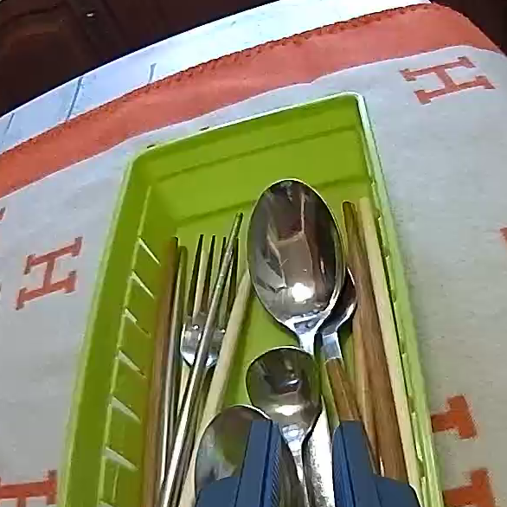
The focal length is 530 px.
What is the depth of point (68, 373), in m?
0.244
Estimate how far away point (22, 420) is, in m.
0.235
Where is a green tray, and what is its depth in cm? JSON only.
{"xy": [184, 189], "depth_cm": 26.3}
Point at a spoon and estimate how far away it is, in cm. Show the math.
Position in the image: (295, 244)
Opposite edges: (252, 276), (342, 259)
Size in the image = √((342 - 252)² + (276 - 259)²) = 92 px
Real size ≈ 3.7 cm
Distance = focal length · real size / size in the image = 530 · 3.7 / 92 = 21.3 cm
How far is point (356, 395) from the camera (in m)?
0.184
